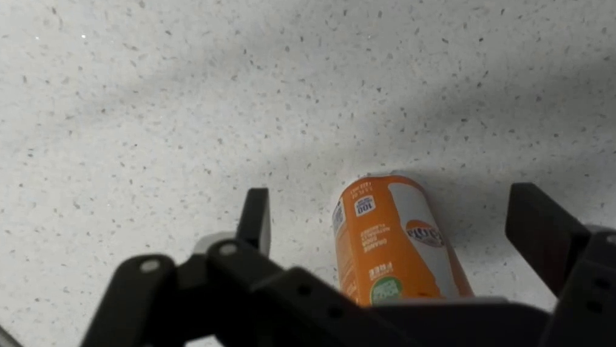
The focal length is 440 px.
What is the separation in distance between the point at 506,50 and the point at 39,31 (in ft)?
0.742

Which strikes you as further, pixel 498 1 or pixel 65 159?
pixel 65 159

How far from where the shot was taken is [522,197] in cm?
14.8

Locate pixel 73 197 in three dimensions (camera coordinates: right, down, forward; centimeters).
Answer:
(-13.3, 1.4, 25.2)

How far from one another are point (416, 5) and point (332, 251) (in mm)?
150

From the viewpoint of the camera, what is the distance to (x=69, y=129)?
232 mm

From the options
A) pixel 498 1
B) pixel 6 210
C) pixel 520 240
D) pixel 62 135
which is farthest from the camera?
pixel 6 210

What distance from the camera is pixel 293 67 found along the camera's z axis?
0.219m

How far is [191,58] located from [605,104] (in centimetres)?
21.6

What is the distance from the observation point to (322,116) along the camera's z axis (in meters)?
0.232

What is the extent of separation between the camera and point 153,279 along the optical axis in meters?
0.102

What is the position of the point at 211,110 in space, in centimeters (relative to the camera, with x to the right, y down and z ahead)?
(-5.0, -3.3, 22.9)

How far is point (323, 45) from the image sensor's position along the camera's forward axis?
0.214 m

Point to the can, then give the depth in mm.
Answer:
(389, 236), 198 mm

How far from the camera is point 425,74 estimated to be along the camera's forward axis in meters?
0.222

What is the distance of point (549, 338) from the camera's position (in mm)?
76

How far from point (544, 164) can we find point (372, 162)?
3.81 inches

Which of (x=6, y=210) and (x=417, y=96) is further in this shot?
(x=6, y=210)
